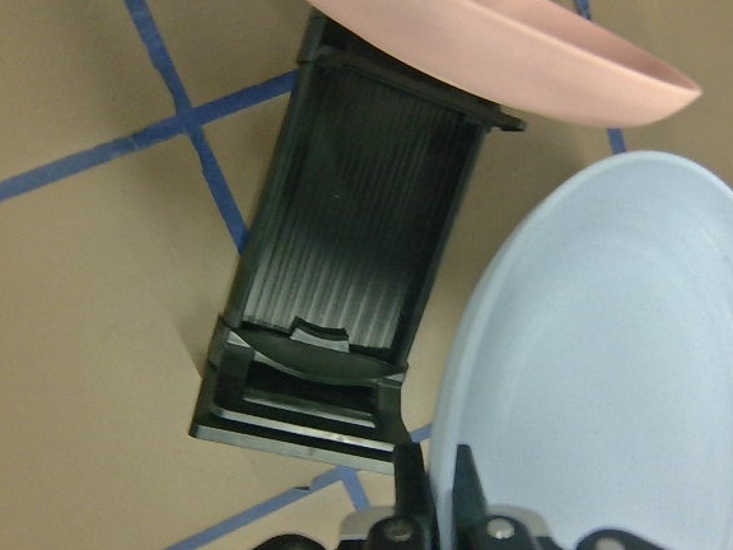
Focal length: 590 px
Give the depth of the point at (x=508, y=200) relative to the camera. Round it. 40 centimetres
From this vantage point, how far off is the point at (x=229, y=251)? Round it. 36 centimetres
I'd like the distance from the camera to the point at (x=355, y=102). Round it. 32 centimetres
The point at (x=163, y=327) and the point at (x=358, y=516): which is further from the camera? the point at (x=163, y=327)
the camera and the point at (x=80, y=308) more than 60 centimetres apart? no
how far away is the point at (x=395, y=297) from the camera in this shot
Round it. 35 centimetres
